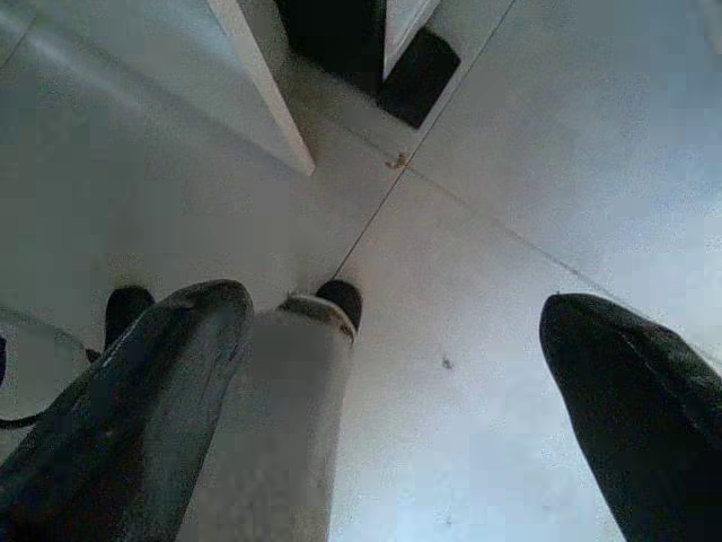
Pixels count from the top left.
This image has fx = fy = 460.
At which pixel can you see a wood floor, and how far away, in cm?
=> wood floor not found
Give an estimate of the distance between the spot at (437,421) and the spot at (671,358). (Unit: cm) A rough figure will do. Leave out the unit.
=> 57
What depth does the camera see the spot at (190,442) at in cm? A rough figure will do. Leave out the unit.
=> 7
